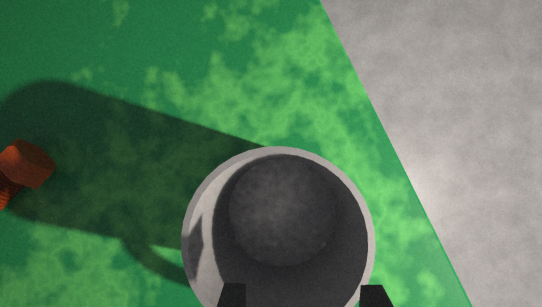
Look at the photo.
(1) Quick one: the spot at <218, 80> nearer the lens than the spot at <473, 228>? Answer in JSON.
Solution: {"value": true}
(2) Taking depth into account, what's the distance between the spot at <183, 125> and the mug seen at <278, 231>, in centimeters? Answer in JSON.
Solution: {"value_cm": 10}
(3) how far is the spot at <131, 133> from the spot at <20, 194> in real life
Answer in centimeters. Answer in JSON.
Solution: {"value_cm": 9}
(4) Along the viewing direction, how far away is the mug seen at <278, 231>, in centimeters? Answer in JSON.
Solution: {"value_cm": 26}
